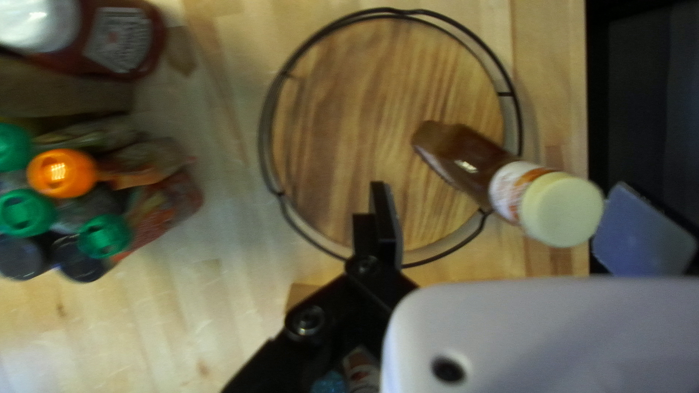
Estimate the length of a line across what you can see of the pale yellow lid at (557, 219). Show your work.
Physical size ~ 3.4 cm
Edges: (549, 244), (572, 175)
Size in the image = sqrt((572 - 549)**2 + (244 - 175)**2) = 73 px
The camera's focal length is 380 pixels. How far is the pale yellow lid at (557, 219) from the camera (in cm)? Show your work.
Distance = focal length * physical size / size in the image = 380 * 3.4 / 73 = 17.7 cm
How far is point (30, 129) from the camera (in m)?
0.258
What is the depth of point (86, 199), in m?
0.264
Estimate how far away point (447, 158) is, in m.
0.260
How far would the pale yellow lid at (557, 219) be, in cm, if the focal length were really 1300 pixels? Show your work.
Distance = focal length * physical size / size in the image = 1300 * 3.4 / 73 = 60.5 cm
